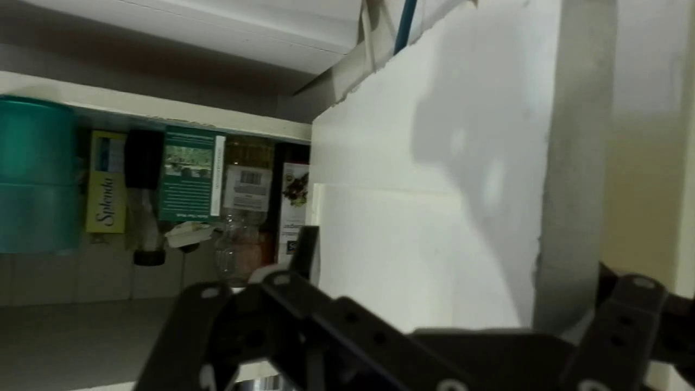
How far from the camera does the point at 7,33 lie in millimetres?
486

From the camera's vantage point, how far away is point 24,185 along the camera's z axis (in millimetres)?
359

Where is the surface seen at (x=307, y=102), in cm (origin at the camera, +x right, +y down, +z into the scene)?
(-6.9, -15.0, 63.3)

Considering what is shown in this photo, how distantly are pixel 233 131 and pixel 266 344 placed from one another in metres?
0.408

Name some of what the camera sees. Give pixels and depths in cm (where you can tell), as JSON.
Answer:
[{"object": "door", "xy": [423, 174]}, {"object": "blue cup", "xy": [35, 179], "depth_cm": 36.5}]

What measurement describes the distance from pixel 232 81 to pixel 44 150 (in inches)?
12.04

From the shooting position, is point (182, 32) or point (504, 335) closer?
point (504, 335)

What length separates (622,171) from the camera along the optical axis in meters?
0.235

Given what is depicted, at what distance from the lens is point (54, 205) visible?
377mm

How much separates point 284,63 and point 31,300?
54.0cm

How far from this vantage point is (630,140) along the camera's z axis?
231 mm

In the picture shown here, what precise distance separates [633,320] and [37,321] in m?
0.707

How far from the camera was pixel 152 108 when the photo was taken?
0.422 m

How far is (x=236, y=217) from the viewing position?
0.508 m

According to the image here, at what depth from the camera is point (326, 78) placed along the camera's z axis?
1.883 feet

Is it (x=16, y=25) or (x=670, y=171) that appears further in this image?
(x=16, y=25)

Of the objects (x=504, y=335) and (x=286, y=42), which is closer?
(x=504, y=335)

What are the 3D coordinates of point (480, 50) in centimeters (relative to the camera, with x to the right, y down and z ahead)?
(4.7, -5.2, 14.3)
